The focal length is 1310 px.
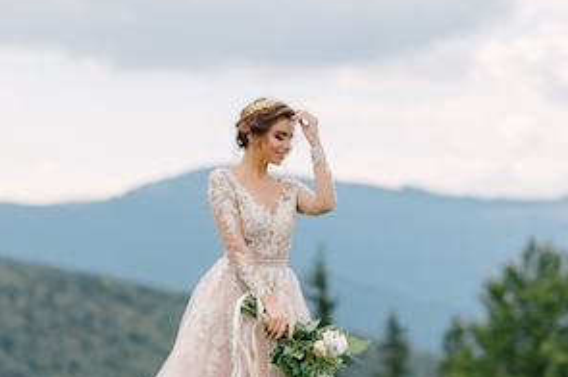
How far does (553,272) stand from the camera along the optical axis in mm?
50218

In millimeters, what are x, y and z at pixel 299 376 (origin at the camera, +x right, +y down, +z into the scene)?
(88, 1074, 7444)

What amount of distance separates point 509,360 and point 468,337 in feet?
9.16

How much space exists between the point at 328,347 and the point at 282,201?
37.0 inches

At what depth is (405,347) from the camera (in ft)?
195

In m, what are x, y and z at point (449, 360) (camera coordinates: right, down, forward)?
(6.58, 6.84, 51.52)

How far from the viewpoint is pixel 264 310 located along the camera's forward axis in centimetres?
753

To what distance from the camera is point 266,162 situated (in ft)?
25.3

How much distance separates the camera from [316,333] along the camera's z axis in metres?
7.50

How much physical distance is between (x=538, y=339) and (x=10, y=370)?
1568 inches

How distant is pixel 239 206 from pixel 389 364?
5031 cm

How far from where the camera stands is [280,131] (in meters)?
7.56

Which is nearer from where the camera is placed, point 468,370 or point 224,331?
point 224,331

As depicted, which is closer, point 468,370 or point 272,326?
point 272,326

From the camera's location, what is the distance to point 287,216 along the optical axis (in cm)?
771

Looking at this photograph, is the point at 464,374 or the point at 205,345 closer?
the point at 205,345

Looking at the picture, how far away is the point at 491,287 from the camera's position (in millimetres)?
49586

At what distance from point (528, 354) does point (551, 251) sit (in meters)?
5.56

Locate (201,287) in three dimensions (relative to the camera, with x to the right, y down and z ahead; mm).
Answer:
(-502, 602, 7928)

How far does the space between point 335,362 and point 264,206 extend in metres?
1.01

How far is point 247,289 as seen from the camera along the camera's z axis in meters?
7.77
